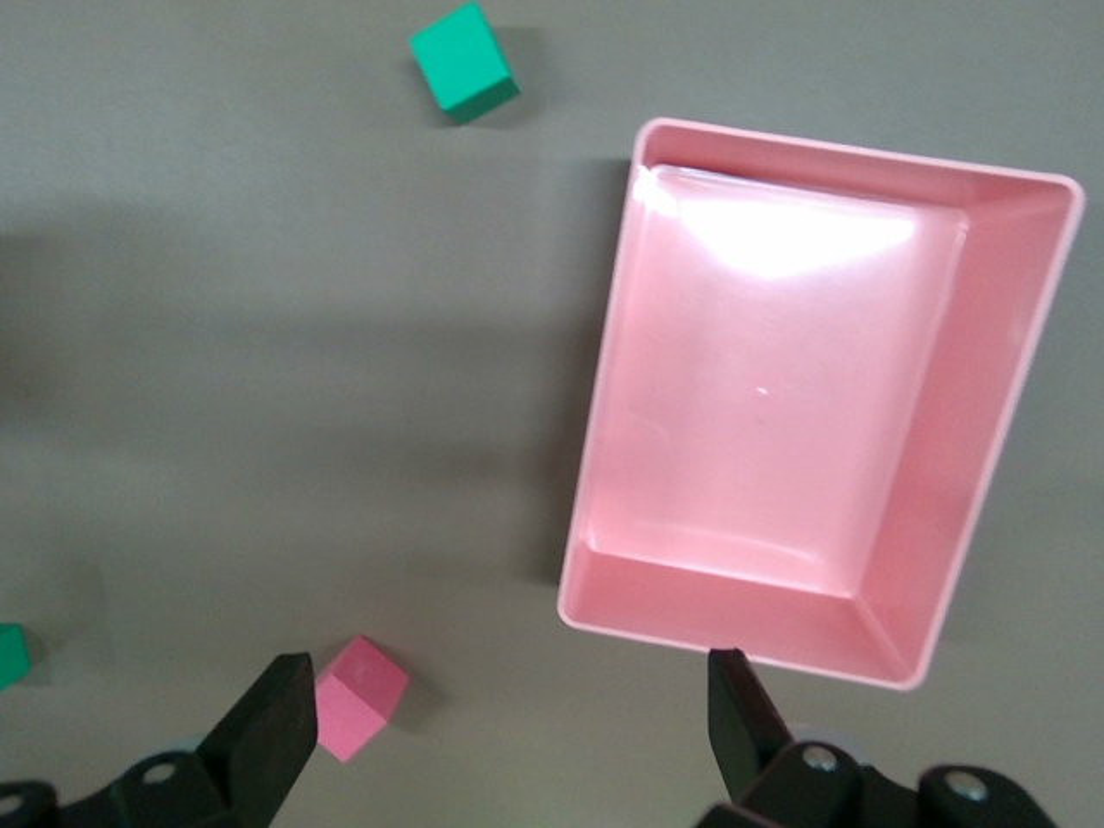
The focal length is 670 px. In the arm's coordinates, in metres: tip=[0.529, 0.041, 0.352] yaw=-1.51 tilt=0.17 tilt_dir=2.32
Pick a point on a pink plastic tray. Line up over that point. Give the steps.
Pink plastic tray: at (830, 309)
Spot straight below the gripper: (589, 420)
Gap right in the picture ≈ 0.164 m
Gap up in the picture ≈ 0.061 m
Picture right, in the arm's axes = (cos(yaw), sin(yaw)) = (cos(-1.51), sin(-1.51)) = (0.061, -0.998)
Picture up, in the arm's axes = (-sin(yaw), cos(yaw)) = (0.998, 0.061)
Move = gap right × picture right + gap up × picture up = 0.164 × (0.061, -0.998) + 0.061 × (0.998, 0.061) = (0.071, -0.160) m
Target = tip + move = (0.529, 0.041) + (0.071, -0.160) = (0.600, -0.119) m
Distance to move = √(0.071² + (-0.160)²) = 0.175 m
Lined up before moving (within 0.02 m)? 0.175 ≥ 0.02, so no
